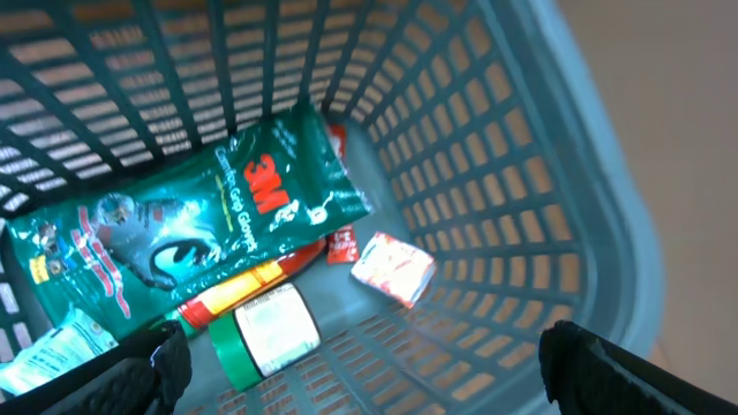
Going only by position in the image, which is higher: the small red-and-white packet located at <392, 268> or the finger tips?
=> The small red-and-white packet located at <392, 268>
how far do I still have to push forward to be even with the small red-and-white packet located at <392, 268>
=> About 25 centimeters
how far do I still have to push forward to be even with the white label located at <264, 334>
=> About 17 centimeters
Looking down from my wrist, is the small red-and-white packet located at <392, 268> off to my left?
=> No
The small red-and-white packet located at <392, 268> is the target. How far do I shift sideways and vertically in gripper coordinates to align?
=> 2 centimeters right, then 15 centimeters down
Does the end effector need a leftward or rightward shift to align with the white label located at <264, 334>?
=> Left
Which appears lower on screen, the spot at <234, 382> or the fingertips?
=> The spot at <234, 382>
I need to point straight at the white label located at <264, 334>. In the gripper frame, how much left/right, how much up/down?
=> 9 centimeters left, then 17 centimeters down
